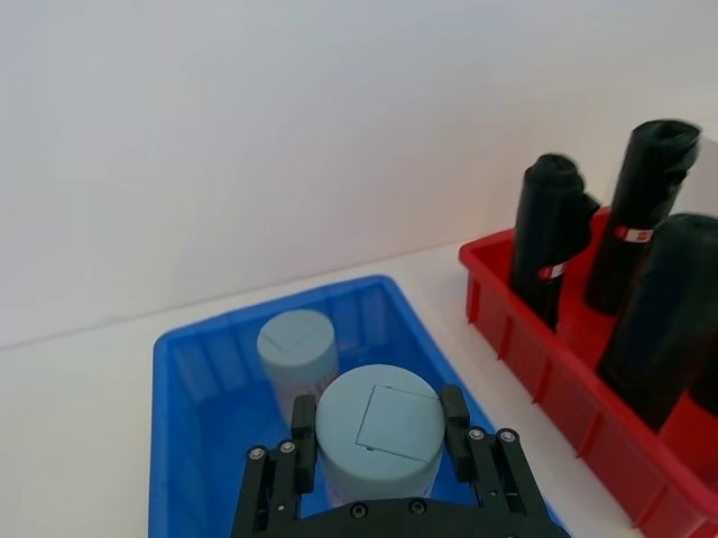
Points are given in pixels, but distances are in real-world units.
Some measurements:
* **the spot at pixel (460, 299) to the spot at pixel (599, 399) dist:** 19 cm
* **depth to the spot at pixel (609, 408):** 24 cm
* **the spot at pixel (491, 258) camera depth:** 38 cm
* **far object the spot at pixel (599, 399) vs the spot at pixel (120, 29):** The spot at pixel (120, 29)
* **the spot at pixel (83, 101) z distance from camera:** 31 cm
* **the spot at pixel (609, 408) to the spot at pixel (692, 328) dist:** 6 cm
